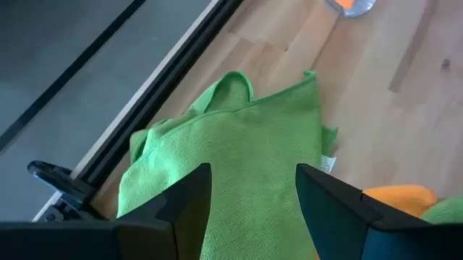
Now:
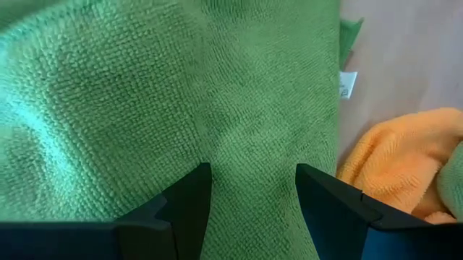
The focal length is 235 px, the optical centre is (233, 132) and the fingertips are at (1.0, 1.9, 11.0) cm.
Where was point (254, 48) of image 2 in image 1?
[265, 143]
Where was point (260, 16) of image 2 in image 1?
[272, 126]
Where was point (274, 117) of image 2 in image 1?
[275, 177]
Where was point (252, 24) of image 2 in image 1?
[265, 132]
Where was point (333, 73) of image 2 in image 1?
[316, 158]
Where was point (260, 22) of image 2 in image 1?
[271, 129]
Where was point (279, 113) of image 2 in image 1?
[278, 175]
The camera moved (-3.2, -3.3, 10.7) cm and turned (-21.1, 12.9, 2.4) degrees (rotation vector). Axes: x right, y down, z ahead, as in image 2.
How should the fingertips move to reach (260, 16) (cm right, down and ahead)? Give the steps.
Same point in image 1: (272, 126)
Lens distortion: small
Corrected for the turn = (272, 126) rotated by (21.1, -12.9, -2.4) degrees = (217, 34)
Parallax in x = 217 − 260 = -43 px
Pixels from centre = 217 − 233 = -16 px
Depth = (focal length × move right − pixels from centre × move ahead) / parallax = (235 × (-3.2) − (-16) × 10.7) / (-43) = (-752 − (-171.2)) / (-43) = -580.8 / (-43) = 13.5 cm
Right of the camera = (x − centre x) × depth / focal length = (260 − 233) × 13.5 / 235 = 1.6 cm
Down from the camera = (y − centre y) × depth / focal length = (16 − 132) × 13.5 / 235 = -6.7 cm
Offset = (right, down, depth) − fingertips = (1.6, -6.7, 13.5) − (1.0, 1.9, 11.0) = (0.6, -8.6, 2.5) cm
Would closing now pinch that exact spot? no
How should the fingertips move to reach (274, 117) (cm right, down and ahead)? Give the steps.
Same point in image 1: (275, 177)
Lens distortion: small
Corrected for the turn = (275, 177) rotated by (21.1, -12.9, -2.4) degrees = (221, 88)
Parallax in x = 221 − 274 = -53 px
Pixels from centre = 221 − 233 = -12 px
Depth = (focal length × move right − pixels from centre × move ahead) / parallax = (235 × (-3.2) − (-12) × 10.7) / (-53) = (-752 − (-128.4)) / (-53) = -623.6 / (-53) = 11.8 cm
Right of the camera = (x − centre x) × depth / focal length = (274 − 233) × 11.8 / 235 = 2.1 cm
Down from the camera = (y − centre y) × depth / focal length = (117 − 132) × 11.8 / 235 = -0.8 cm
Offset = (right, down, depth) − fingertips = (2.1, -0.8, 11.8) − (1.0, 1.9, 11.0) = (1.1, -2.7, 0.8) cm
Would closing now pinch that exact spot? no
